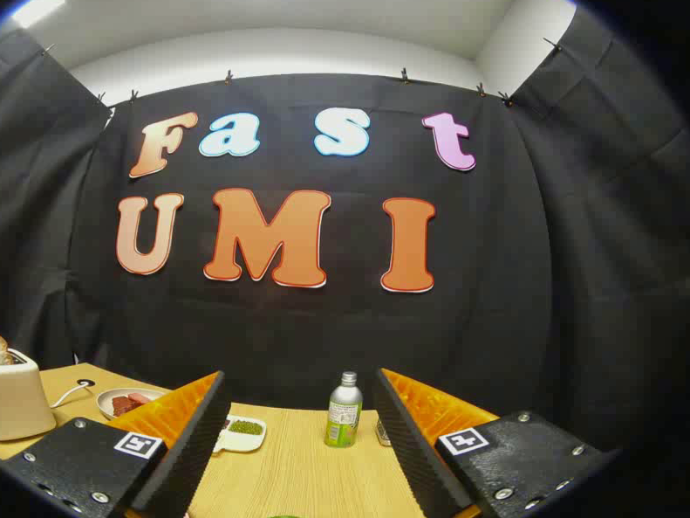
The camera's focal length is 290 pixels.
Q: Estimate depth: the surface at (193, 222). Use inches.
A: 32.0 in, roughly.
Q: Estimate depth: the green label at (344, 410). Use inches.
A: 16.7 in, roughly.
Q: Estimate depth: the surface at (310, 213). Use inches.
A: 32.4 in, roughly.
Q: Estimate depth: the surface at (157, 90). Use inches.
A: 38.8 in, roughly.
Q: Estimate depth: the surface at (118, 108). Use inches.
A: 36.5 in, roughly.
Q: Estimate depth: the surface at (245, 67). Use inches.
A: 40.7 in, roughly.
